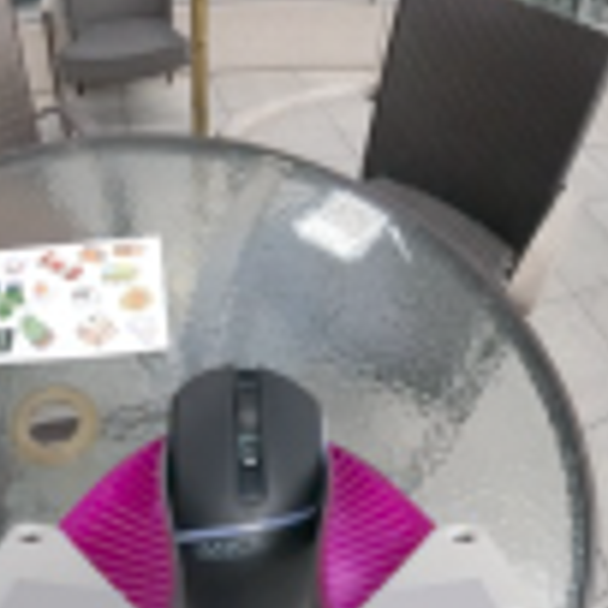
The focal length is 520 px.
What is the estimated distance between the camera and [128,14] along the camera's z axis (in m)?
2.02

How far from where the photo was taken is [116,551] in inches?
3.78

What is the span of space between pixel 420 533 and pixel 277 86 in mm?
2739

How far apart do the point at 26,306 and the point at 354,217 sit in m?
0.38

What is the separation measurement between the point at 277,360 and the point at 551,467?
0.872 feet

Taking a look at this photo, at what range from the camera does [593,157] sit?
2487mm

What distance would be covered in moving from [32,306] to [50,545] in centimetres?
42.6

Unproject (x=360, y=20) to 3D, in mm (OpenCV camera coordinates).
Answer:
(362, -1588, 2647)

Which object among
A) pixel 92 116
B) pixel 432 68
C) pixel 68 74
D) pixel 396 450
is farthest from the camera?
pixel 92 116

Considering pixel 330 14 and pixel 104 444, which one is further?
pixel 330 14

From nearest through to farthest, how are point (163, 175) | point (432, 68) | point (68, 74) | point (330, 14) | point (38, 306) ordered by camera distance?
point (38, 306), point (163, 175), point (432, 68), point (68, 74), point (330, 14)

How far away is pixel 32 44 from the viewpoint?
89.24 inches

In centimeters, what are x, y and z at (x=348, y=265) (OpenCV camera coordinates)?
(4.8, -4.0, 55.0)

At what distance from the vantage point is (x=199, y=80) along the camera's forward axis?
3.507ft

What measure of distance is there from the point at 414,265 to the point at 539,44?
2.342 feet

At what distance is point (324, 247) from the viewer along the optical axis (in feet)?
1.85

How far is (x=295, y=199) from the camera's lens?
61.8 cm

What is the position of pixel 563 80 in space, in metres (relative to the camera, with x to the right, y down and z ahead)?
(0.552, -0.438, 0.908)

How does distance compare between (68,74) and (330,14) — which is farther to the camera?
(330,14)

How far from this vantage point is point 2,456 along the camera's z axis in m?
0.35

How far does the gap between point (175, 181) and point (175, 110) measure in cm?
183.1

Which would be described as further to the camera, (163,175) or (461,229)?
(461,229)

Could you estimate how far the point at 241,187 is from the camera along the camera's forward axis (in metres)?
0.62
